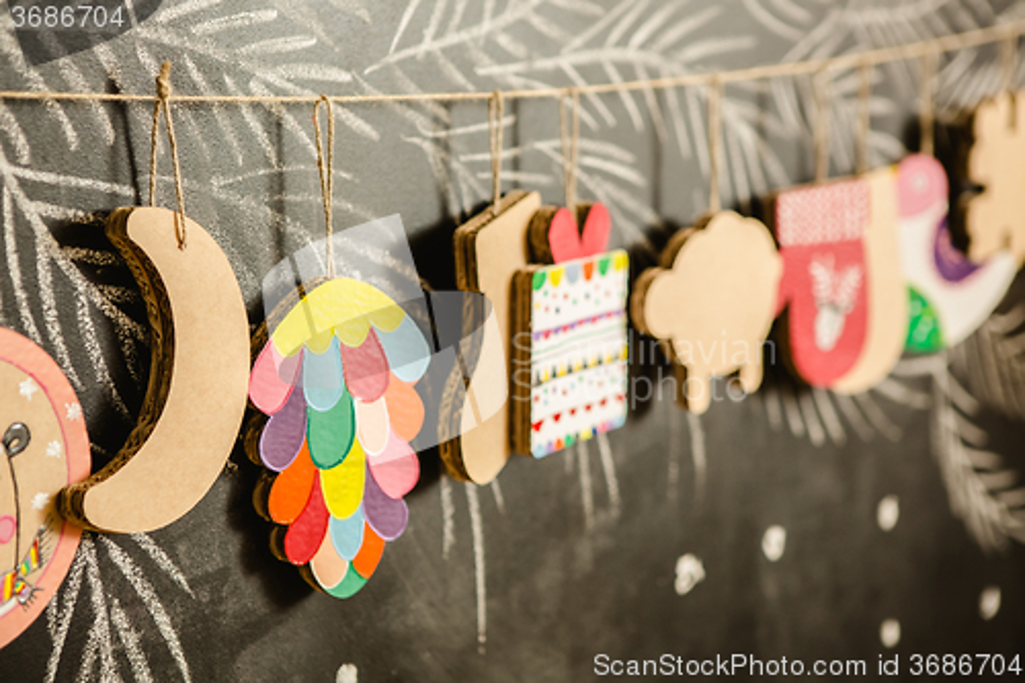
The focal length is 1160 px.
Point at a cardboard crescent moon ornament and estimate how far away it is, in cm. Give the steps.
Location: (175, 380)
Opposite edges: (150, 528), (195, 224)
Apparent span = √((195 − 150)² + (528 − 224)²) = 307 px
Physical span ≈ 10.8 cm
Depth = focal length × physical span ÷ apparent span = 1160 × 10.8 ÷ 307 = 40.8 cm
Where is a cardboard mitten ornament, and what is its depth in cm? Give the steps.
Location: (823, 275)
Opposite edges: (823, 384), (825, 183)
Apparent span = √((825 − 823)² + (384 − 183)²) = 201 px
Physical span ≈ 10.5 cm
Depth = focal length × physical span ÷ apparent span = 1160 × 10.5 ÷ 201 = 60.6 cm
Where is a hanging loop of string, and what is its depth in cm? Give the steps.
Location: (173, 148)
Opposite edges: (160, 66), (179, 247)
Apparent span = √((179 − 160)² + (247 − 66)²) = 182 px
Physical span ≈ 6.4 cm
Depth = focal length × physical span ÷ apparent span = 1160 × 6.4 ÷ 182 = 40.8 cm
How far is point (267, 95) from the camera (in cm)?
44.4
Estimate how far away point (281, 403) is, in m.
0.43
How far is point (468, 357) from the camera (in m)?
0.48
